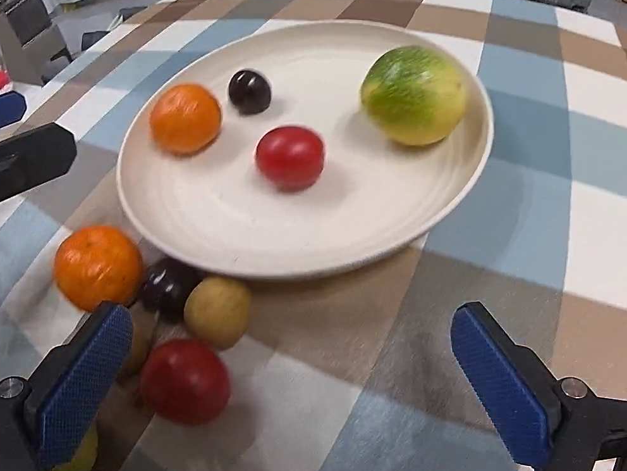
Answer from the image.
**Question:** To push the dark cherry located at (247, 87) away from the green fruit located at (412, 90), should I put my hand on the left or right side of the dark cherry located at (247, 87), as seen from the camera?
**Answer:** right

**Question:** If a sheet were pulled sideways across the picture so it covered the dark cherry located at (247, 87) before the green fruit located at (412, 90), which side would it come from, right or left?
**Answer:** left

**Question:** Cutting a taut straight cable from the camera to each object, which object, the red tomato located at (184, 381) or the dark cherry located at (247, 87), gets the shorter cable?
**Answer:** the red tomato

